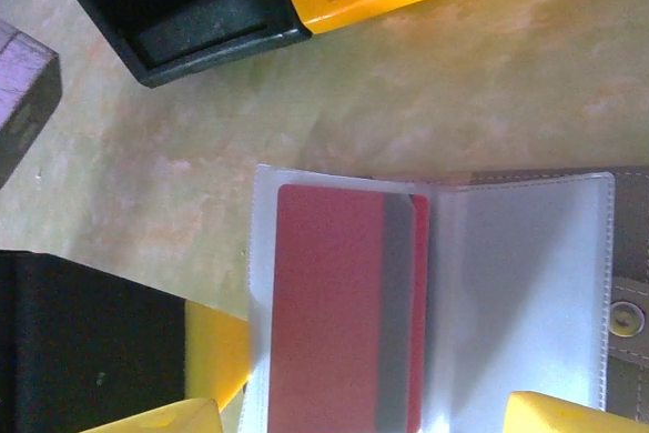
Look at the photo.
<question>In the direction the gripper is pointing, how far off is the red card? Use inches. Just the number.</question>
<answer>2</answer>
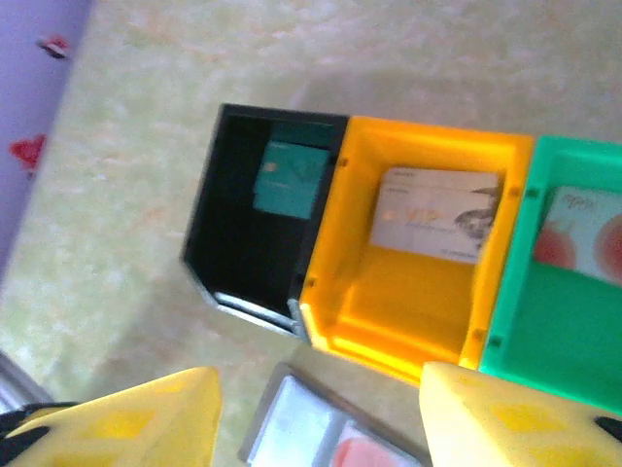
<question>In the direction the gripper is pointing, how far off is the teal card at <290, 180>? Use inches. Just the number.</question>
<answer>11</answer>
